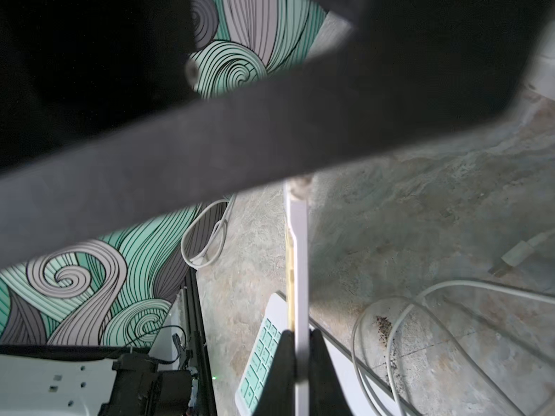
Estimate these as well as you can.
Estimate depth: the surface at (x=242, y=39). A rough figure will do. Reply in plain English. About 22 inches.
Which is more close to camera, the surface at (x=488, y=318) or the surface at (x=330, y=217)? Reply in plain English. The surface at (x=488, y=318), by the look of it.
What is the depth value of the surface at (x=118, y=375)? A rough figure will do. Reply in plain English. Looks like 15 inches.
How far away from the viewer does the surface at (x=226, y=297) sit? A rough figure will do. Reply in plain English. Depth: 18 inches.
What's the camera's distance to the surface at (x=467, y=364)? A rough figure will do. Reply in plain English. About 6 inches from the camera.
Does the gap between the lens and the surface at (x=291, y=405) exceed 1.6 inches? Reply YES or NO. YES
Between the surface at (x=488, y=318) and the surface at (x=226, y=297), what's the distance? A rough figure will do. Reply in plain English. Somewhere around 16 inches.
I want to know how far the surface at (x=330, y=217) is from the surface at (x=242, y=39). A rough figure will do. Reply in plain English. Somewhere around 19 inches.
